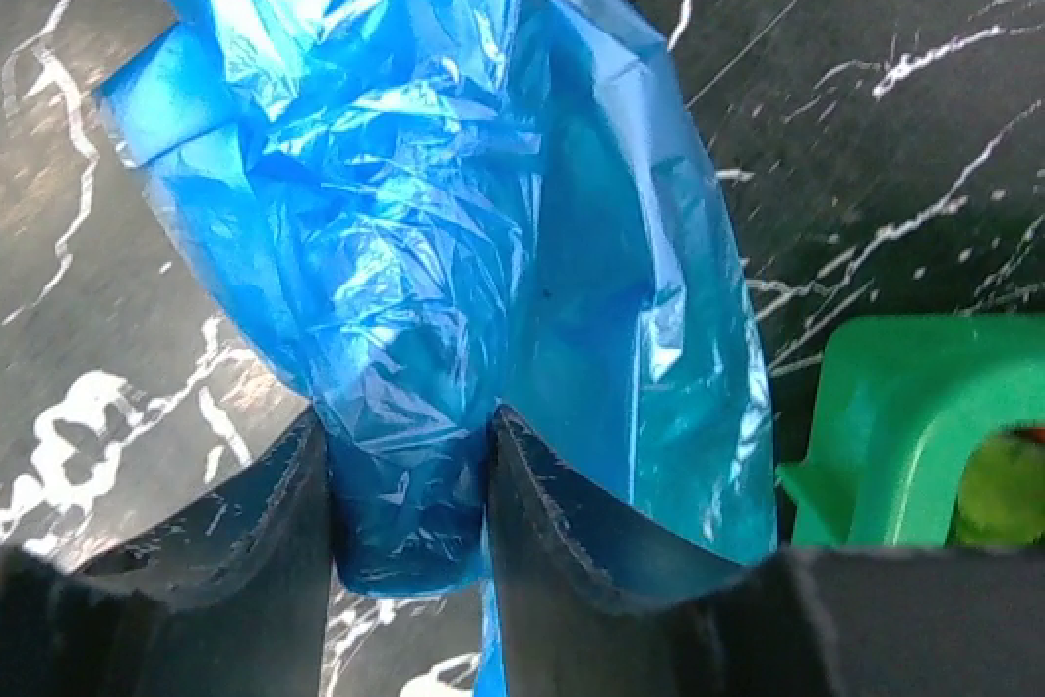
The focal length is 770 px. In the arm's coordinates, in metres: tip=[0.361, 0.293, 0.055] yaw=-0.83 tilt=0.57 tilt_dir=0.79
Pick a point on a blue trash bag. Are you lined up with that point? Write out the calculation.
Blue trash bag: pixel (418, 150)
Where the gripper would land: (413, 425)
Gap right in the picture ≈ 0.003 m
Gap up in the picture ≈ 0.053 m
Picture right, in the arm's axes = (cos(yaw), sin(yaw)) = (cos(-0.83), sin(-0.83)) = (0.675, -0.738)
Picture up, in the arm's axes = (-sin(yaw), cos(yaw)) = (0.738, 0.675)
Move = gap right * picture right + gap up * picture up = 0.003 * (0.675, -0.738) + 0.053 * (0.738, 0.675) = (0.041, 0.034) m
Goal = tip + move = (0.361, 0.293) + (0.041, 0.034) = (0.402, 0.327) m
Distance to move = sqrt(0.041^2 + 0.034^2) = 0.053 m
Lined up (within 0.02 m)? 0.053 >= 0.02, so no
